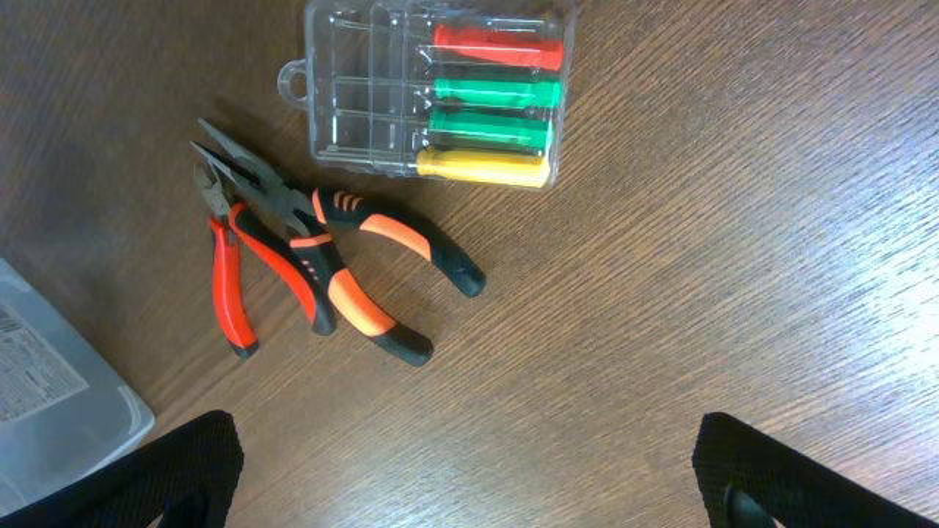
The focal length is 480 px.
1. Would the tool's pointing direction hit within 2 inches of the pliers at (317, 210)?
No.
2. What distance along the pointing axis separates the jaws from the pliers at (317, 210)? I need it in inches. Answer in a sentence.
It's 5.7 inches.
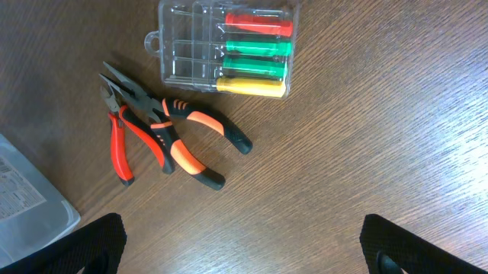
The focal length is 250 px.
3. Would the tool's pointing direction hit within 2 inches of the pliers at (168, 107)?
No.
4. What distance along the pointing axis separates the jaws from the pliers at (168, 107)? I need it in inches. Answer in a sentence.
It's 5.7 inches.
